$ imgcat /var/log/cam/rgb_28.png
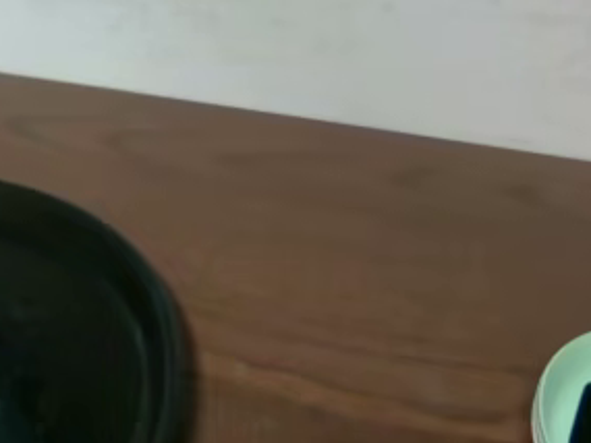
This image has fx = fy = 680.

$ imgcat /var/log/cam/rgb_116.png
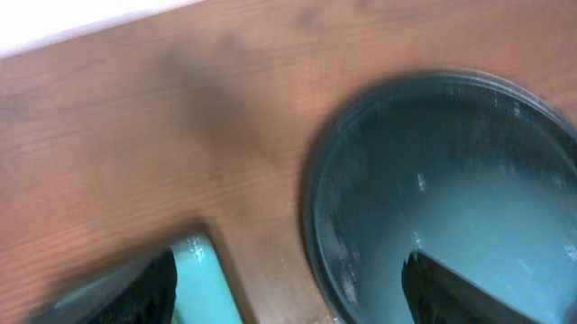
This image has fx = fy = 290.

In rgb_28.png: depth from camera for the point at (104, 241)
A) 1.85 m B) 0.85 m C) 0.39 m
C) 0.39 m
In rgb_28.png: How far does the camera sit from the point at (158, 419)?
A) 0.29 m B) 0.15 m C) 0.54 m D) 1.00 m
A) 0.29 m
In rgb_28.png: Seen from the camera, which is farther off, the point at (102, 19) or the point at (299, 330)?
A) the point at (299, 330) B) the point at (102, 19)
B) the point at (102, 19)
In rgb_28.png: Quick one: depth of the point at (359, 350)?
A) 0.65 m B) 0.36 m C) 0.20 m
B) 0.36 m
